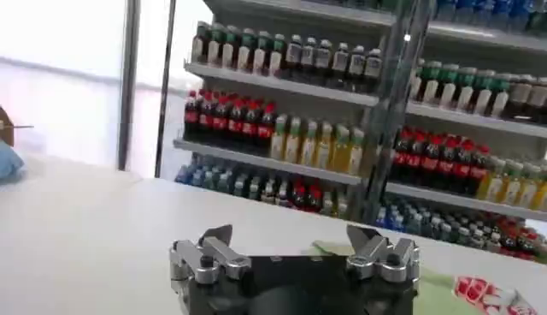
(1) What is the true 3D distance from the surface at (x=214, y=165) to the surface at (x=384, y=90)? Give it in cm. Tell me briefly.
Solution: My estimate is 93 cm.
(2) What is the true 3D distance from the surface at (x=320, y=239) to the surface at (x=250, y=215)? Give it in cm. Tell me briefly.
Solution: My estimate is 14 cm.
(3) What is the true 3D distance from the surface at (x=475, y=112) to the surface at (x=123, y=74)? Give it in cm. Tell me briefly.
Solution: My estimate is 210 cm.
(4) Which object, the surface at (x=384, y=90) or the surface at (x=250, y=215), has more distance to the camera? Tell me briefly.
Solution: The surface at (x=384, y=90) is deeper.
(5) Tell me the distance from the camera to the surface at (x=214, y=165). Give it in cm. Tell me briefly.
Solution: I'd say 155 cm.
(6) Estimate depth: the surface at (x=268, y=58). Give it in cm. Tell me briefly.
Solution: It's roughly 129 cm from the lens.
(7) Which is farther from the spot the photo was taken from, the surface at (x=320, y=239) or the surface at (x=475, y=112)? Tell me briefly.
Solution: Probably the surface at (x=475, y=112).
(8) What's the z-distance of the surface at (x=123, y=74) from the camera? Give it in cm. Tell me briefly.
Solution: The surface at (x=123, y=74) sits about 194 cm away.
